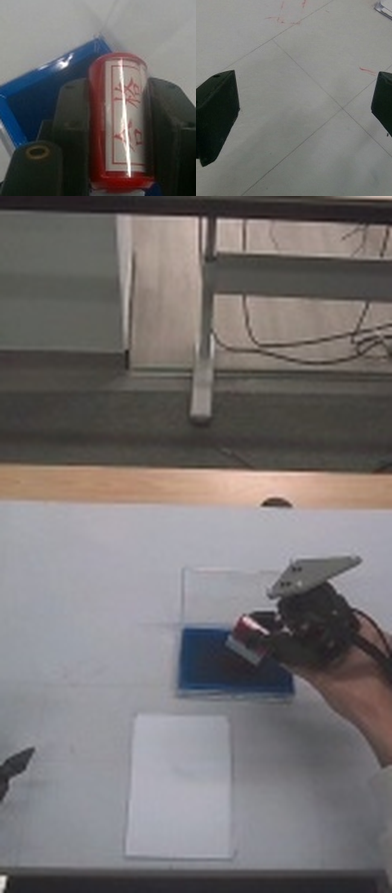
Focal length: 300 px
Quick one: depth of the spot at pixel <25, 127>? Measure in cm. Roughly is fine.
17
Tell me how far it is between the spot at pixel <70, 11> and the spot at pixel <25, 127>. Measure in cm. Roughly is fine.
11
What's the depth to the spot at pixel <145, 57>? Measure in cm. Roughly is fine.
22
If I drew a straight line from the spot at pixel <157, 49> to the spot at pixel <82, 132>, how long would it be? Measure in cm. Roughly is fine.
16
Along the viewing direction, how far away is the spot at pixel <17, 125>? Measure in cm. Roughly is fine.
17
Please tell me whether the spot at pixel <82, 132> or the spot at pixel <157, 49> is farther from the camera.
spot at pixel <157, 49>
